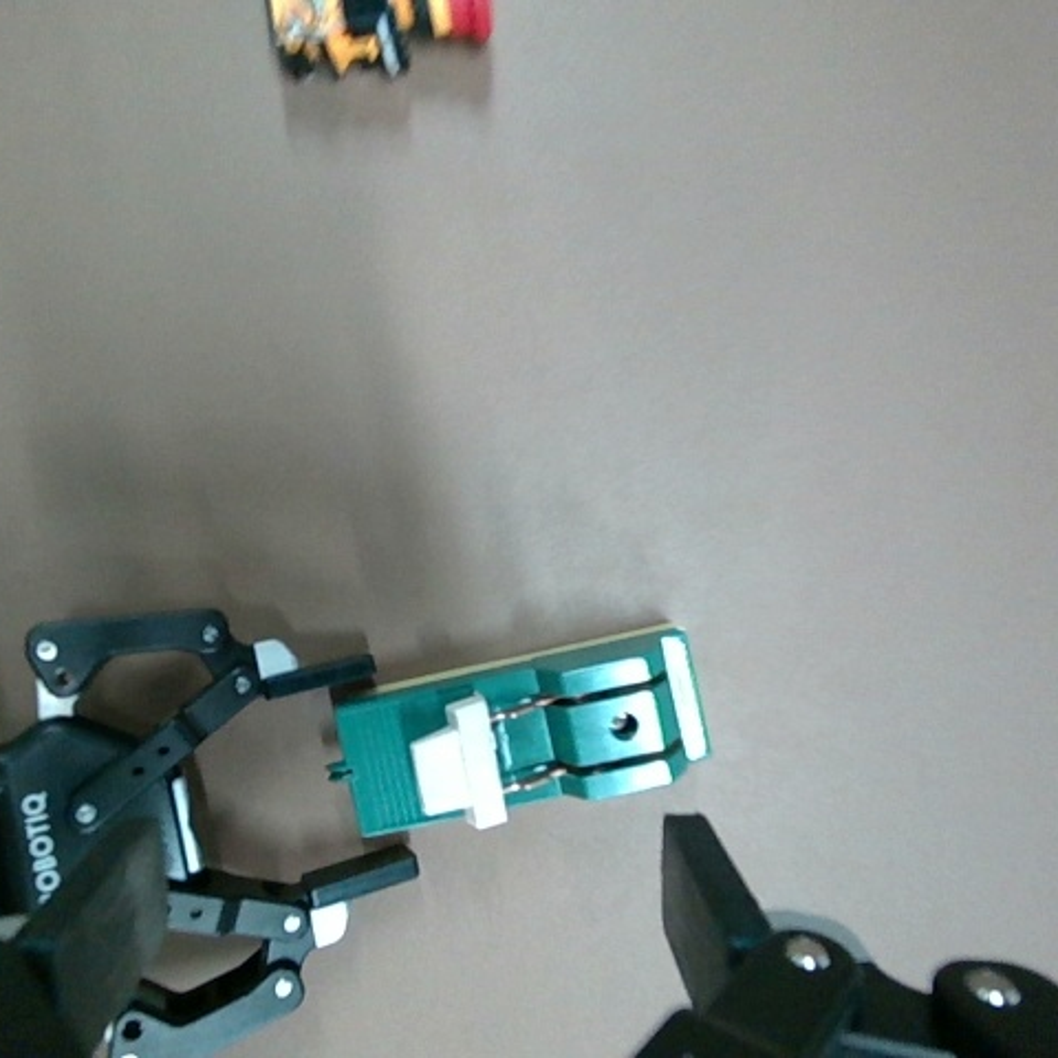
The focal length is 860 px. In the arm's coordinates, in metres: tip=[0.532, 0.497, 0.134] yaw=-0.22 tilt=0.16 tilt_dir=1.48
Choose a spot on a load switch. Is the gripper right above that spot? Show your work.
Load switch: at (516, 748)
Where the gripper would land: (435, 738)
Error right in the image ≈ 0.026 m
Error up in the image ≈ -0.005 m
Image right, in the arm's axes = (cos(yaw), sin(yaw)) = (cos(-0.22), sin(-0.22)) = (0.976, -0.218)
Image up, in the arm's axes = (-sin(yaw), cos(yaw)) = (0.218, 0.976)
Move = error right · image right + error up · image up = 0.026 · (0.976, -0.218) + (-0.005) · (0.218, 0.976) = (0.024, -0.011) m
Goal = tip + move = (0.532, 0.497) + (0.024, -0.011) = (0.556, 0.486) m
Length of the move = √(0.024² + (-0.011)²) = 0.026 m
Lined up (within 0.02 m)? 0.026 ≥ 0.02, so no
